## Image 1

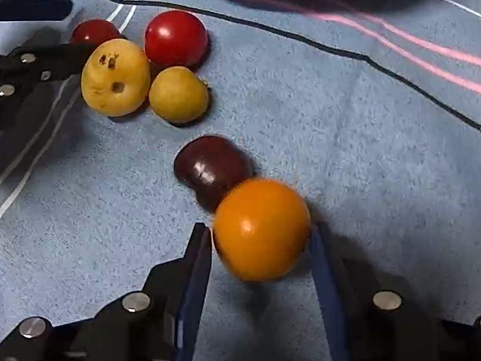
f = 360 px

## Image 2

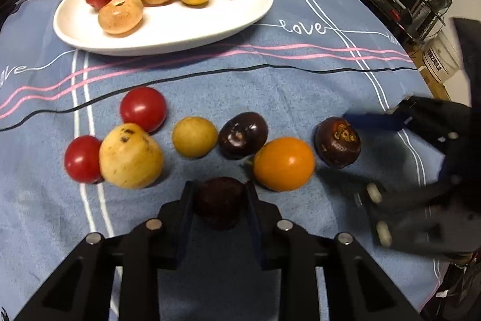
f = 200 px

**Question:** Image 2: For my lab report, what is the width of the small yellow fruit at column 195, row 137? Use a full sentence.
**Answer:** The physical width of the small yellow fruit at column 195, row 137 comes out to 0.029 meters.

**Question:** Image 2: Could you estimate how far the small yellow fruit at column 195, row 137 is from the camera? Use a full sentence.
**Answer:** The small yellow fruit at column 195, row 137 has a depth from the camera of 0.119 meters.

